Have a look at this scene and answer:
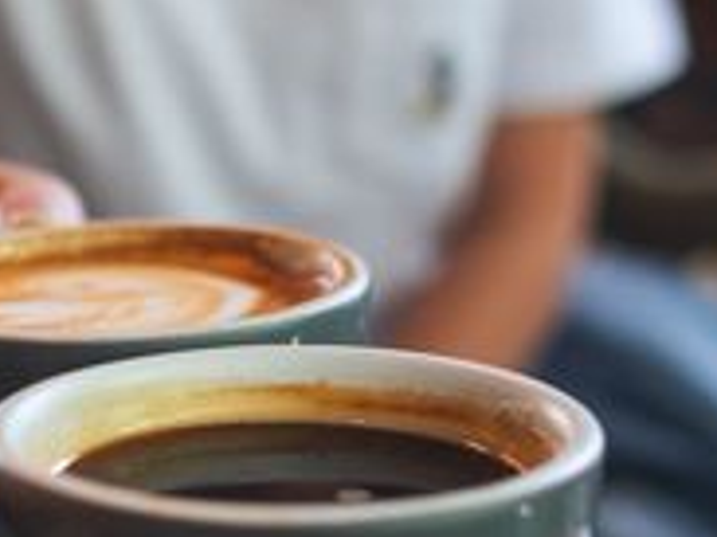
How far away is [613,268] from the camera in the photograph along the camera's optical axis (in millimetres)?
1413

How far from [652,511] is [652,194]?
2.06 feet

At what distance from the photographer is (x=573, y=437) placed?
0.41m

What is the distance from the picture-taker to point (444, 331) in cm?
119

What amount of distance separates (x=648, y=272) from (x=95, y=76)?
0.45 meters

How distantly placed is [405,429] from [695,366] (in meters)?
0.87

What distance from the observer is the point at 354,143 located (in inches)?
48.5

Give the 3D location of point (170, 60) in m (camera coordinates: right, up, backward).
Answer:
(-0.10, 0.11, -1.17)

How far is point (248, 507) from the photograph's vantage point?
1.22 feet

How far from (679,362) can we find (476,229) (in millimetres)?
147

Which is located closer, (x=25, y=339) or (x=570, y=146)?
(x=25, y=339)

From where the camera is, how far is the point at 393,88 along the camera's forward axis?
1.24 meters

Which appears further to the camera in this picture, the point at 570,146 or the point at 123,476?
the point at 570,146

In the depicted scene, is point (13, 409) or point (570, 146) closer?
point (13, 409)

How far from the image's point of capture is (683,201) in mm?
1805

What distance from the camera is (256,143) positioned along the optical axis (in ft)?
3.93

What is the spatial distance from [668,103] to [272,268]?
3.05 m

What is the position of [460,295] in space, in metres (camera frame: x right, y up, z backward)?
(0.06, -0.02, -1.22)

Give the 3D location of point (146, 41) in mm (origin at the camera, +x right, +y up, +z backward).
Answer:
(-116, 124, -1162)

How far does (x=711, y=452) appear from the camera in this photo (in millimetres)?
1259

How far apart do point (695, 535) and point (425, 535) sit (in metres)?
0.88
